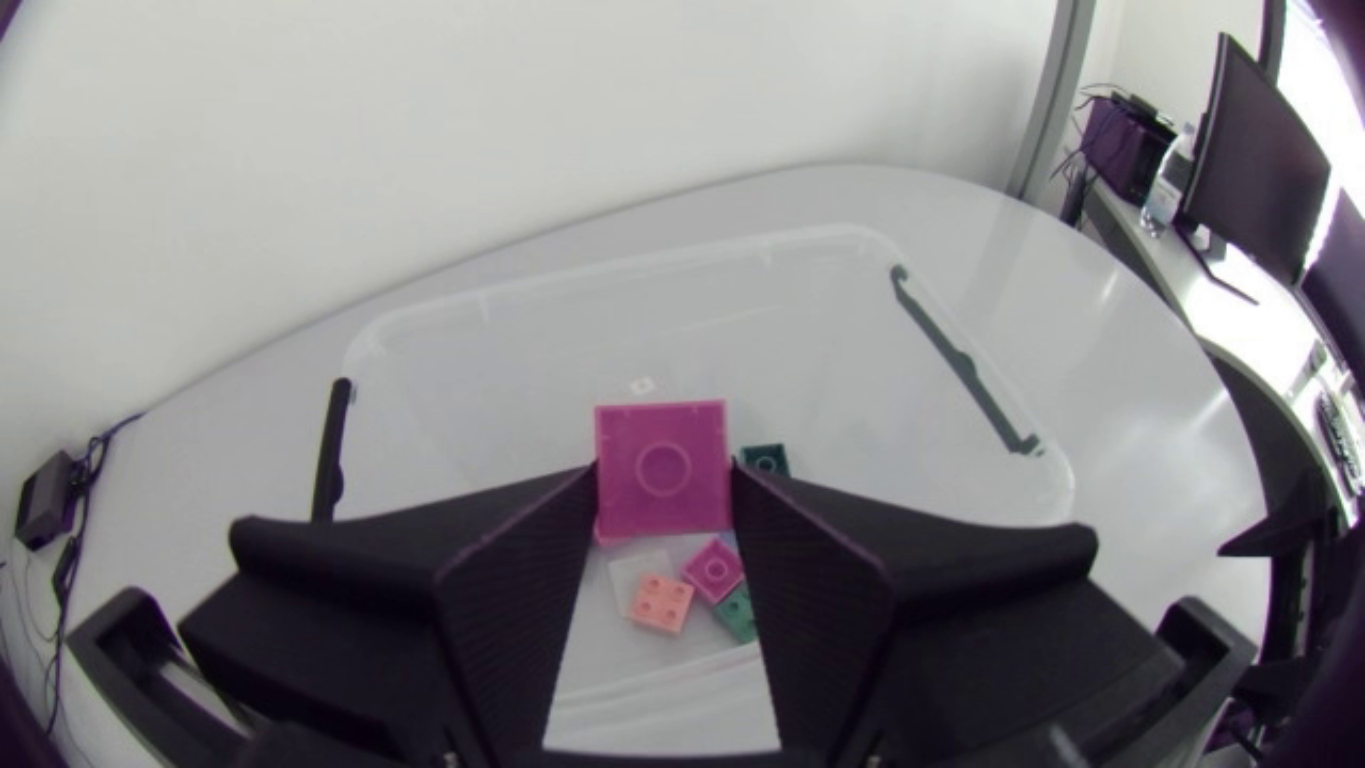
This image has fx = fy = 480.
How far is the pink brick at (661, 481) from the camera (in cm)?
11.3
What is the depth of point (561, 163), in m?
0.527
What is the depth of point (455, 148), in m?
0.452
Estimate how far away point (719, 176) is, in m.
0.647
